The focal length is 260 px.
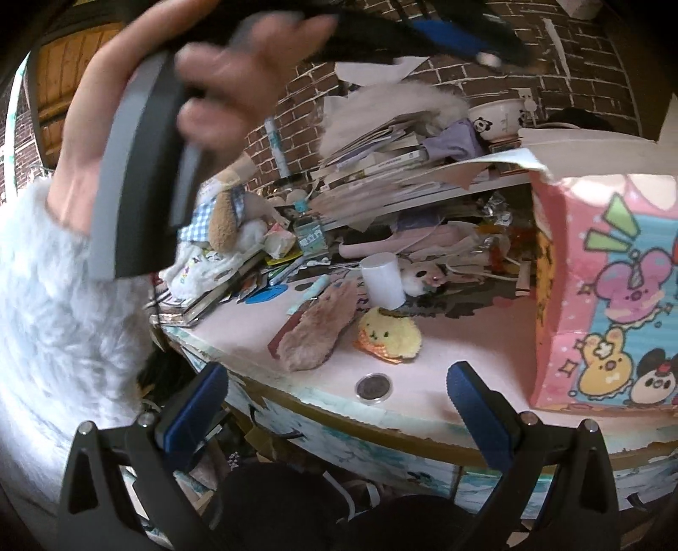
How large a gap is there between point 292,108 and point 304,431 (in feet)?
3.133

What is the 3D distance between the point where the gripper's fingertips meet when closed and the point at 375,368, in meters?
0.084

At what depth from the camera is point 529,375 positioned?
5.41 inches

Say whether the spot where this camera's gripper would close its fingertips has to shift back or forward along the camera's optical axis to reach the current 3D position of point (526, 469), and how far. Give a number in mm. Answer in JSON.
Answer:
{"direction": "back", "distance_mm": 87}

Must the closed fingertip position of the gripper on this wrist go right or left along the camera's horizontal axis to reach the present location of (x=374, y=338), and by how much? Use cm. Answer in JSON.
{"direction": "right", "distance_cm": 2.8}

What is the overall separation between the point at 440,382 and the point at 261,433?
0.774m

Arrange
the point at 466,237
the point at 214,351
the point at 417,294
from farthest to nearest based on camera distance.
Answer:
the point at 466,237
the point at 214,351
the point at 417,294

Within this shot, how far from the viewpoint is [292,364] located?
21.7 centimetres

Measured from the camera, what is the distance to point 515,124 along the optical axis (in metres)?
0.267

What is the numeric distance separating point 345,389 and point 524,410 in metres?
0.134

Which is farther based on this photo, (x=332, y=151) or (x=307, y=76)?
(x=307, y=76)

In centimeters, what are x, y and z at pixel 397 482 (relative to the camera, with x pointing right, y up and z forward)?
(6.3, -20.9, 21.5)

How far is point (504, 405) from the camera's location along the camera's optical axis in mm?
71

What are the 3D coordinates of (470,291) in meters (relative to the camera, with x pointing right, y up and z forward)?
(0.141, -0.004, 0.251)

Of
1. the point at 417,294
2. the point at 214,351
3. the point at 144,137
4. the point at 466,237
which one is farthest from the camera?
the point at 466,237

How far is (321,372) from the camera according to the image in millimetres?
217

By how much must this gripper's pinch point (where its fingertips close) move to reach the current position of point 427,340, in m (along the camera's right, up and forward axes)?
(0.075, -0.009, 0.081)

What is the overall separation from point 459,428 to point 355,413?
0.074 meters

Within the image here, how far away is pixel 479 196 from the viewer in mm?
340

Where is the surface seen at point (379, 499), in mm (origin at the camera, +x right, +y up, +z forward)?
(101, -527, 481)

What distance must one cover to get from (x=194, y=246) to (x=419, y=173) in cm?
40.3

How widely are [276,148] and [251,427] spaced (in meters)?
0.960

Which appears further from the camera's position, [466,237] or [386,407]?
[466,237]

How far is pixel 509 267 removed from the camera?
10.18 inches

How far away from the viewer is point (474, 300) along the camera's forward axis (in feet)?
0.772

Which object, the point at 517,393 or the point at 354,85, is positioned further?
the point at 354,85

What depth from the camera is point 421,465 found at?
165 mm
